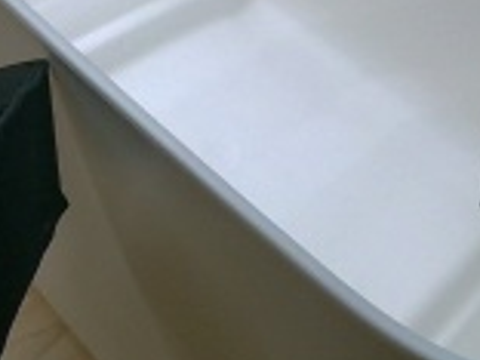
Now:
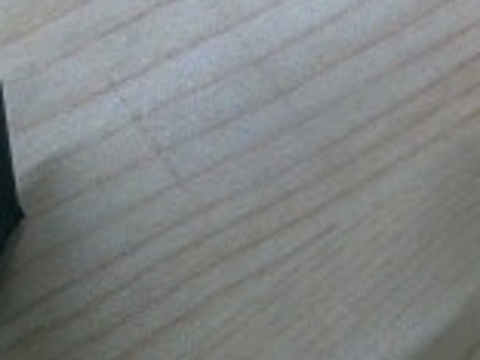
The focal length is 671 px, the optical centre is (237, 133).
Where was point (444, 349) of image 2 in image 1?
out of view
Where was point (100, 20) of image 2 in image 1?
out of view
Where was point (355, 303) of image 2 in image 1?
out of view
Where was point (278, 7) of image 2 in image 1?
out of view
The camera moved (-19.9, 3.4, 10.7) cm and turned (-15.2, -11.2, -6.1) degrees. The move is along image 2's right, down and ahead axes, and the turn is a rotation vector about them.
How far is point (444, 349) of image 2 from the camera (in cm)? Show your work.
Match in image 1: out of view, so can't triangulate
Estimated depth ~ 9.8 cm
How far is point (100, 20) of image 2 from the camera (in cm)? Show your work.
Match in image 1: out of view, so can't triangulate
Estimated depth ~ 12.0 cm
